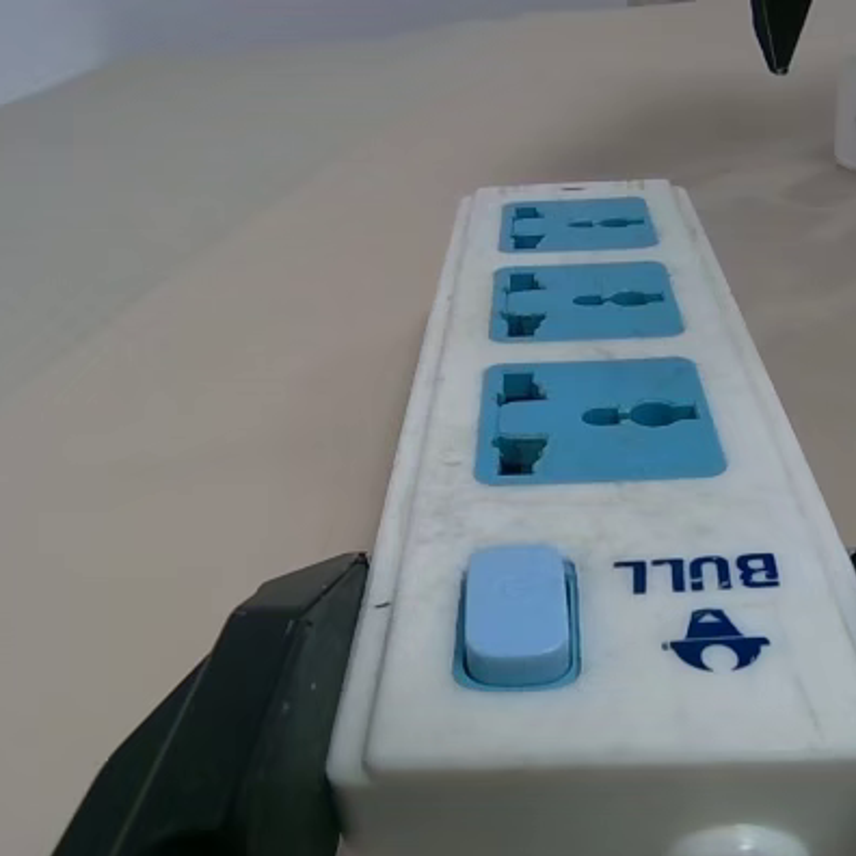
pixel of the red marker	No red marker in view.
